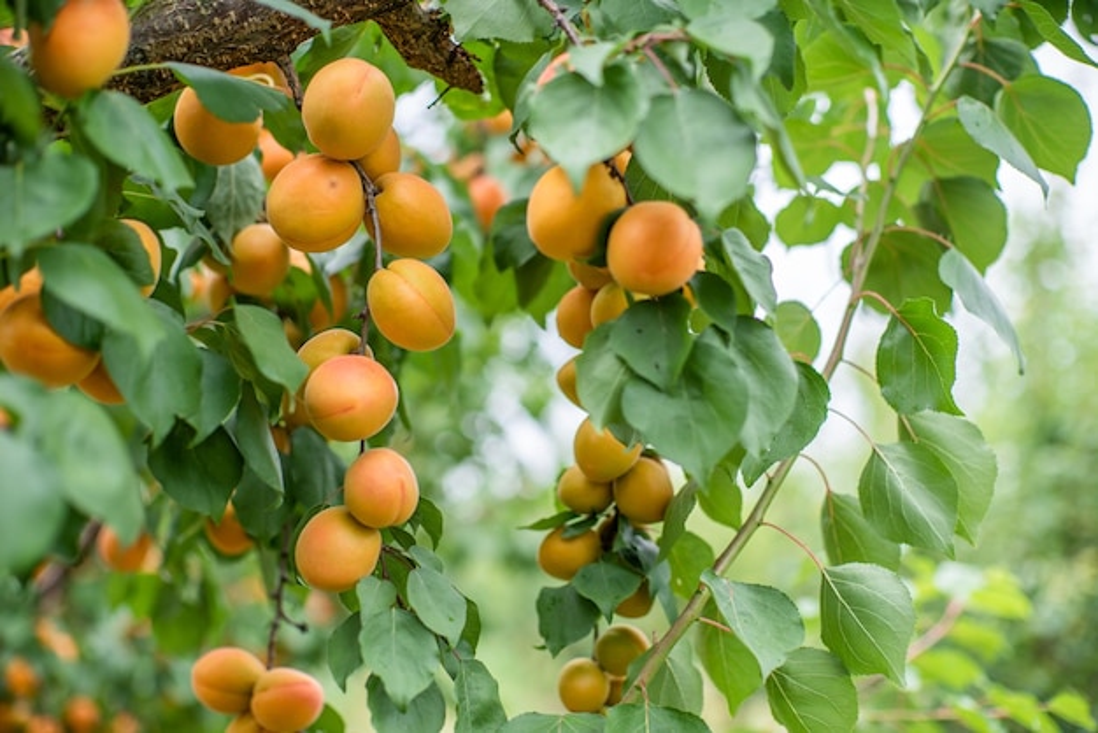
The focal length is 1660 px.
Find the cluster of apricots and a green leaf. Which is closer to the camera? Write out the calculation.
Cluster of apricots: at (600, 670), depth ≈ 98.8 cm
Green leaf: at (697, 149), depth ≈ 68.0 cm
Depths: 68.0 < 98.8
Closer: green leaf
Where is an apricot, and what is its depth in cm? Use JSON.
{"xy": [348, 109], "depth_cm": 81.5}
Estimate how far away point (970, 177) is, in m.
1.102
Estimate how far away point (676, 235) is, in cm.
72.8
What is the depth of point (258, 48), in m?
0.893
